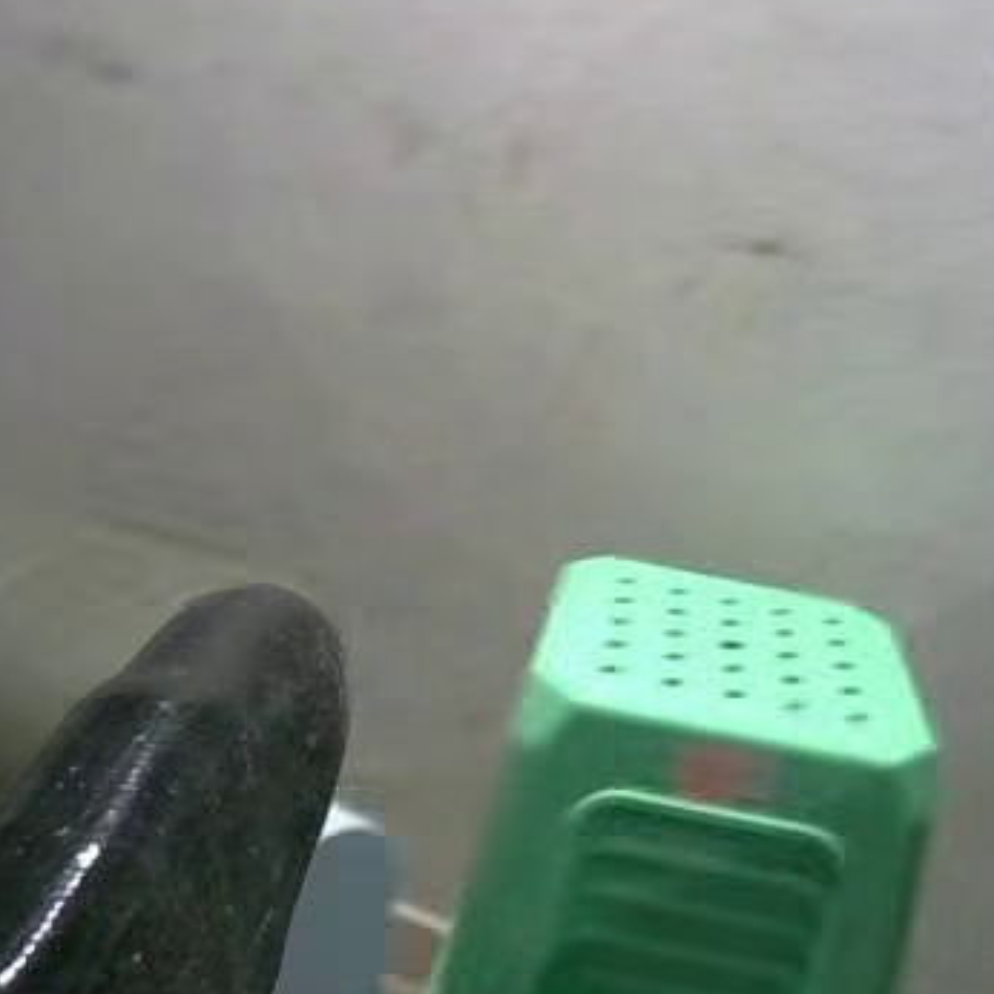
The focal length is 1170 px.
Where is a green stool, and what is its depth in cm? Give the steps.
Location: (662, 983)
Opposite edges: (479, 872), (900, 949)
Apparent size = sqrt((900 - 479)**2 + (949 - 872)**2) = 428 px
Physical size ~ 27.9 cm
Distance = focal length * physical size / apparent size = 1170 * 27.9 / 428 = 76.3 cm
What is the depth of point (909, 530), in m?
0.94
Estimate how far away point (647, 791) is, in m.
0.74
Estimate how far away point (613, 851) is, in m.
0.75
